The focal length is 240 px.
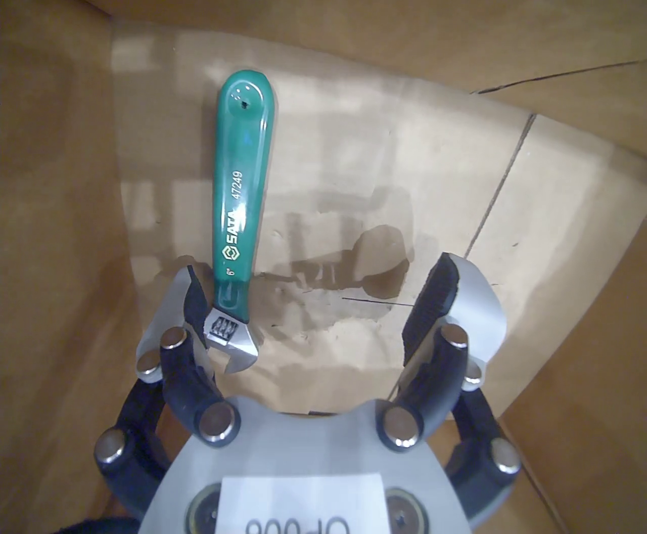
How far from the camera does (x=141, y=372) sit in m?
0.078

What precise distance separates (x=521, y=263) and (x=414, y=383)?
11.8cm

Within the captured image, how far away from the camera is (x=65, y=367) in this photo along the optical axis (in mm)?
105

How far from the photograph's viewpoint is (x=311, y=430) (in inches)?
2.22

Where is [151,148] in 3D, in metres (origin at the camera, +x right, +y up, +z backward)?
(-0.075, 0.052, -0.111)

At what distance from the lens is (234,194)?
0.368 feet

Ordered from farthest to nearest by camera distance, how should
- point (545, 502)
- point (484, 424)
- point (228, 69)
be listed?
point (545, 502) → point (228, 69) → point (484, 424)

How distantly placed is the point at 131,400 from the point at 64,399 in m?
0.065

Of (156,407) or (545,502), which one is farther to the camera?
(545,502)

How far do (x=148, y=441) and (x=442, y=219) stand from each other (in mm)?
151

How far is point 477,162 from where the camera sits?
0.113 metres

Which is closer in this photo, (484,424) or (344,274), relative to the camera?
(484,424)

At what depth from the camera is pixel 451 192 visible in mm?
120

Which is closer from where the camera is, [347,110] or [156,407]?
[156,407]

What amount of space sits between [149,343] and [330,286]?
92 millimetres

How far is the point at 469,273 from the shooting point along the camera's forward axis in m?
0.090

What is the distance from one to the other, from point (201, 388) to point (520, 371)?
8.61 inches

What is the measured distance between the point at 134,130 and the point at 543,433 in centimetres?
31.0

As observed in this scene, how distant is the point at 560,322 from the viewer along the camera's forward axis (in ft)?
0.492

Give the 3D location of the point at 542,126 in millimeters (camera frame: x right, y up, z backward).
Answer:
(109, 64, -104)

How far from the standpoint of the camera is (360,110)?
0.344ft

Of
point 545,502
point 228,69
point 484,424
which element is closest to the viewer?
point 484,424

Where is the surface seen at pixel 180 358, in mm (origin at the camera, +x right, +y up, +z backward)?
(-41, -30, -75)
